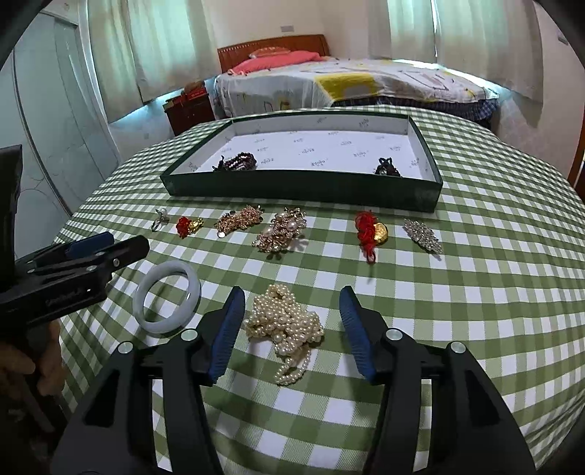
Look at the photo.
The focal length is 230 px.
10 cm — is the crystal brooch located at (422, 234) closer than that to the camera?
No.
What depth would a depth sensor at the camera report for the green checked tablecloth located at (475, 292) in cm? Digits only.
12.3
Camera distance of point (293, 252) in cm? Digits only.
18.0
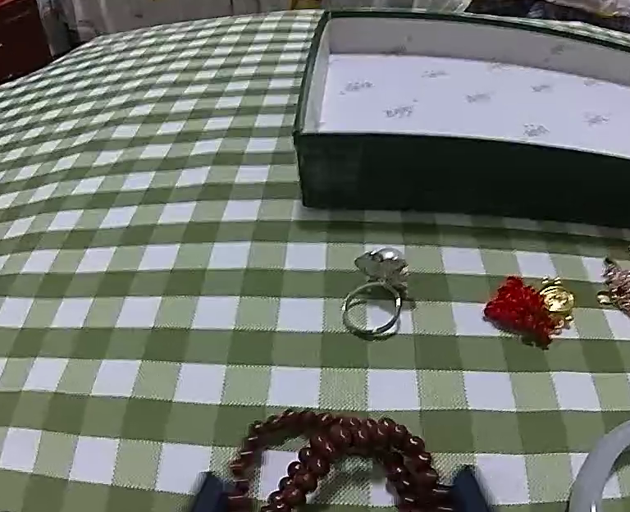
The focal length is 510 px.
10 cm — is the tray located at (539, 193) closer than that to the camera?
No.
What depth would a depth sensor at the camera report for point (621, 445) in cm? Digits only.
11.3
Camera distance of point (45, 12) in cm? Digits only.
185.4
